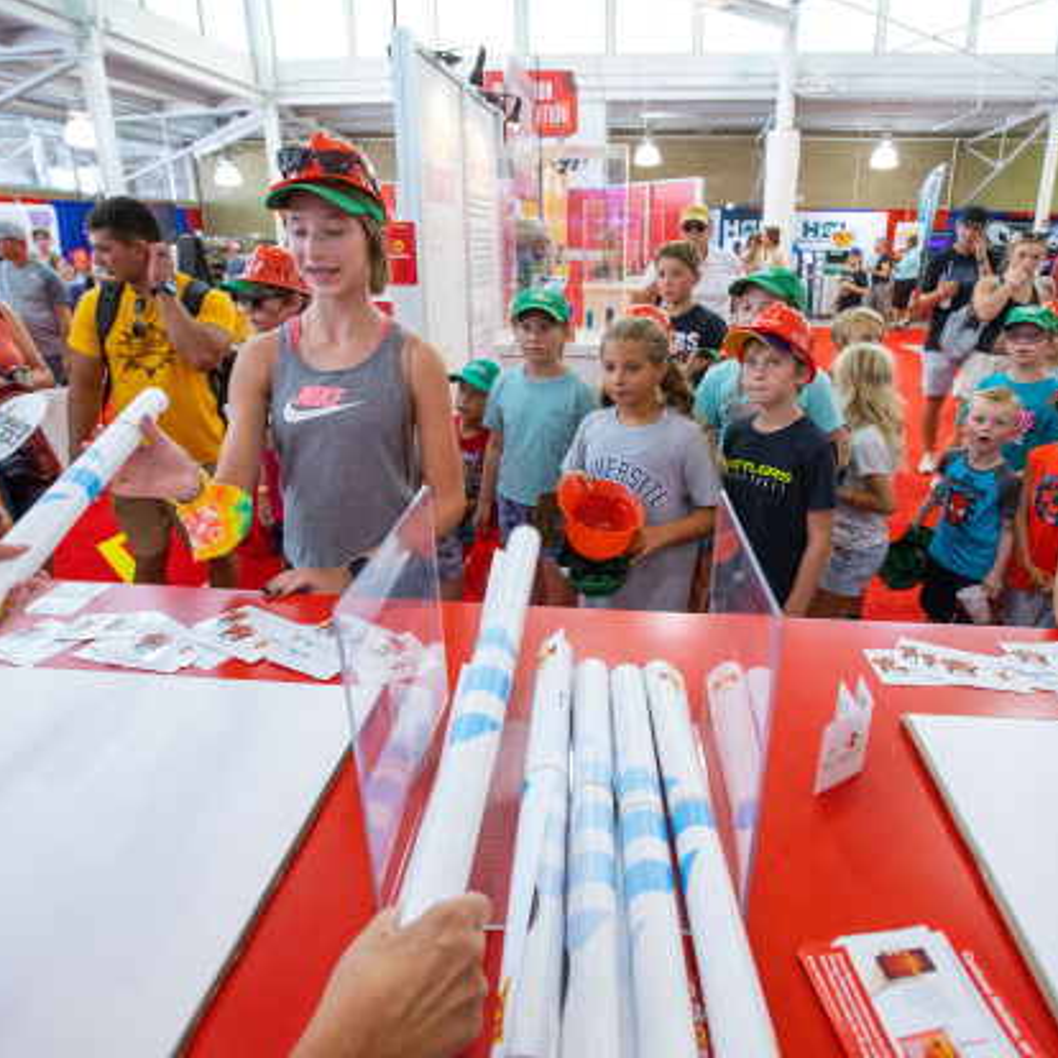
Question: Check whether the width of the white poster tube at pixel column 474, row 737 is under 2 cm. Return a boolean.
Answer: False

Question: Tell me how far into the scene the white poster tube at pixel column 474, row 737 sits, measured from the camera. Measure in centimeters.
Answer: Approximately 84.9 cm

